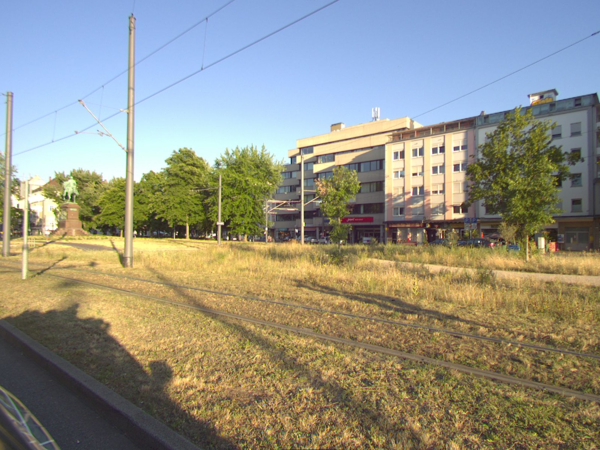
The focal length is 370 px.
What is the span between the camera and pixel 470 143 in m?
51.6

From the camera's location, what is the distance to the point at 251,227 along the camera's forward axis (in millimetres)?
61808

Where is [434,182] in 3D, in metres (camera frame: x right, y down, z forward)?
(20.06, -6.13, 55.09)

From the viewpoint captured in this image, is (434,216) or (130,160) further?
(434,216)

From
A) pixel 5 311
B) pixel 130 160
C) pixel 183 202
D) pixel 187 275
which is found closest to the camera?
pixel 5 311

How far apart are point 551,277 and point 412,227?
45447 mm

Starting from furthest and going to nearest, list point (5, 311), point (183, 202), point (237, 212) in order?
point (183, 202) → point (237, 212) → point (5, 311)

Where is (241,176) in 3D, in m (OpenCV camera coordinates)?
(-9.13, -7.41, 59.22)

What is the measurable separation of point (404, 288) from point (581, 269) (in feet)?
27.5

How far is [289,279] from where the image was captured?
12550mm

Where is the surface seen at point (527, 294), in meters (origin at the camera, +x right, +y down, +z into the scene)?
(5.49, 1.64, 8.86)

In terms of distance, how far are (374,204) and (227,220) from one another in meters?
27.2

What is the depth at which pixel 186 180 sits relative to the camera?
2559 inches

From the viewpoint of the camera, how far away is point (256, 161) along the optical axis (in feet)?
217

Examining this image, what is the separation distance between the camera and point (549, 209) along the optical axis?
1617 centimetres

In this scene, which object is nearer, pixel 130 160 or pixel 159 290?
pixel 159 290

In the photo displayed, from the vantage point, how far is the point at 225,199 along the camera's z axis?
6502cm

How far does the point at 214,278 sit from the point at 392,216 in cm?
5026

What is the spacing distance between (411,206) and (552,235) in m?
19.2

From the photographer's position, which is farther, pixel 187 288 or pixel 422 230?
pixel 422 230

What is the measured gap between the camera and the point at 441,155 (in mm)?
54428

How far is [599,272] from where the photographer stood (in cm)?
1321

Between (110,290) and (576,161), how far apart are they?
51.0 metres
